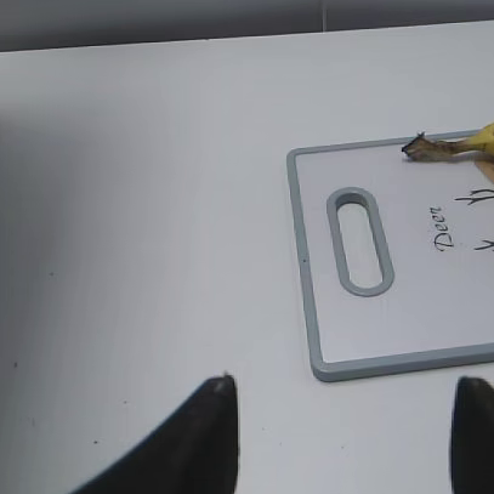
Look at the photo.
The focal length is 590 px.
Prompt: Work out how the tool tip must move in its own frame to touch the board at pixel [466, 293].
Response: Right by 8.9 cm; down by 9.5 cm; forward by 28.6 cm.

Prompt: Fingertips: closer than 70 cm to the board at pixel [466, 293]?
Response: Yes.

